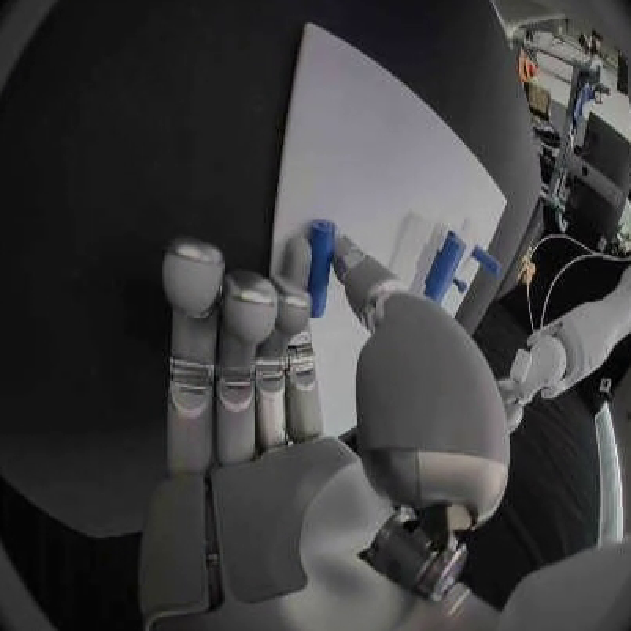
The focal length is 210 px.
From the lens, the small blue peg @ x=320, y=263 is about 11.9 centimeters away.
The distance from the camera to pixel x=258, y=96 is 7.6 centimeters.
Pixel x=280, y=257 appears at a camera distance of 12.1 centimeters.
From the lens, pixel x=328, y=129 is about 9.4 centimeters away.
From pixel x=328, y=129 to the small blue peg @ x=320, y=263 it is 5.9 centimeters.
